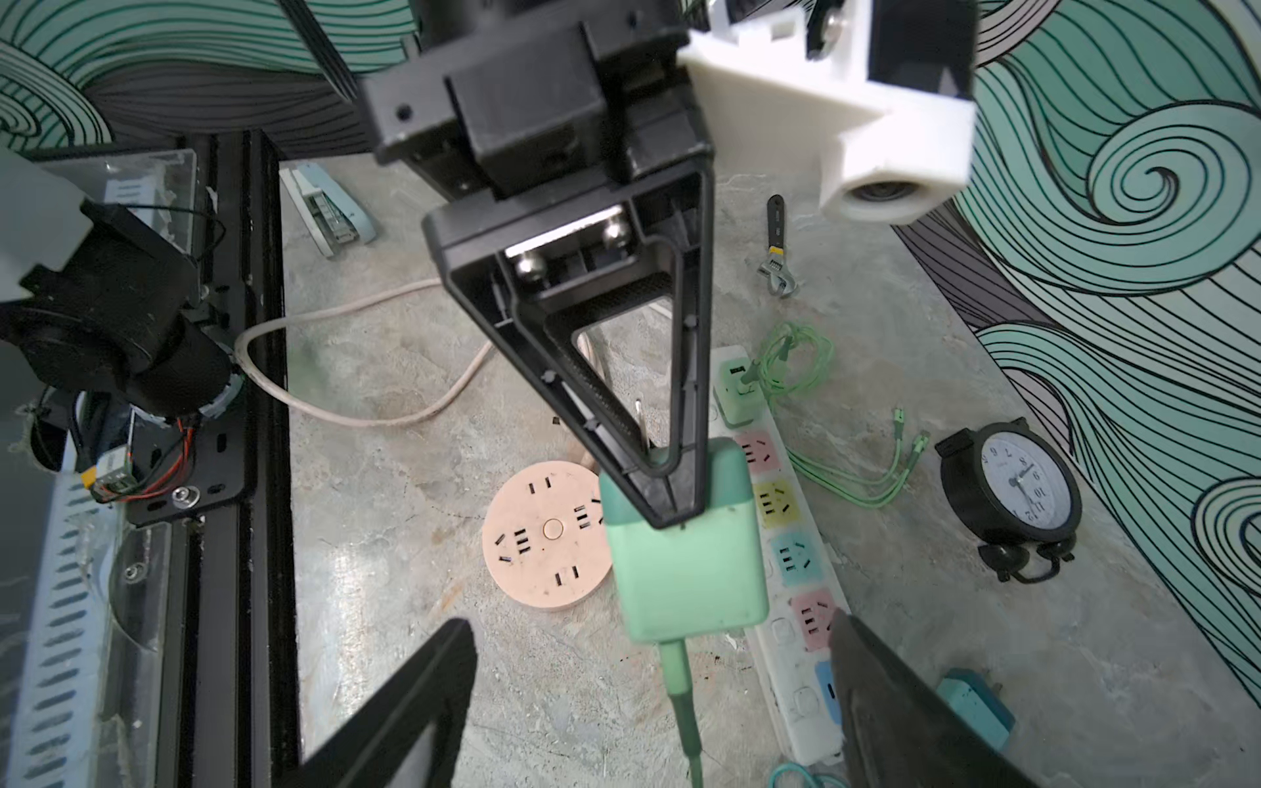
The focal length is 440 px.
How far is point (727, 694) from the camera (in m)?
0.324
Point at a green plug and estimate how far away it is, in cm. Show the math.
Pixel: (684, 566)
Edges: (625, 628), (768, 601)
Span in pixels = sqrt((768 - 625)**2 + (628 - 601)**2) = 146 px
Real span ~ 3.9 cm
Depth = focal length * real span / span in pixels = 440 * 3.9 / 146 = 11.8 cm
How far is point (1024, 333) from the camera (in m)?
0.513
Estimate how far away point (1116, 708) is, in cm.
36.2
